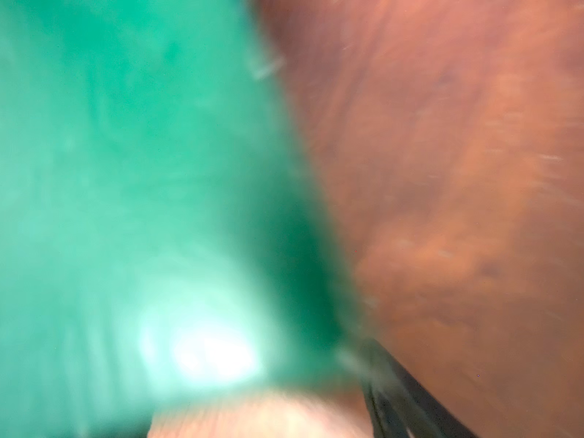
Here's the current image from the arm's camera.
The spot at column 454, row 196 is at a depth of 129 millimetres.
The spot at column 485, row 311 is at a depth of 120 millimetres.
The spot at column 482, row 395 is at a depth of 116 millimetres.
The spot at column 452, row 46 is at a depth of 138 millimetres.
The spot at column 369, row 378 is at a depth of 127 millimetres.
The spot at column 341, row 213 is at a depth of 139 millimetres.
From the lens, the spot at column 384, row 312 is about 128 millimetres away.
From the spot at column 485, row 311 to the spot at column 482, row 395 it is 33 millimetres.
